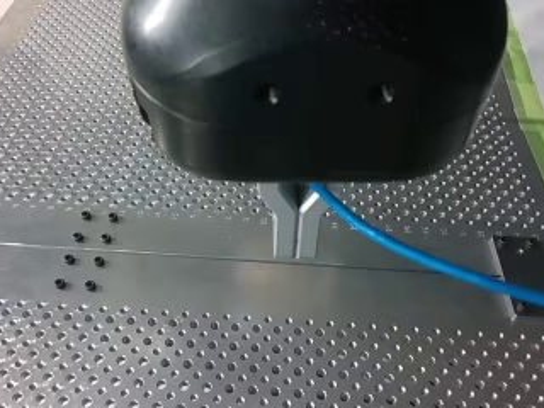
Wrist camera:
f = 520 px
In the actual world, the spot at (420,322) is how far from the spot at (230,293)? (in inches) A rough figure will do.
7 inches

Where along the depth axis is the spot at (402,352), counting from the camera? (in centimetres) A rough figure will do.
48 centimetres

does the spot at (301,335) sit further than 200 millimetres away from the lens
yes

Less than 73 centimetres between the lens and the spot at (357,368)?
yes

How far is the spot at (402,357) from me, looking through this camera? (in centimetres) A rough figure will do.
47 centimetres

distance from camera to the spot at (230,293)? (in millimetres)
511 millimetres

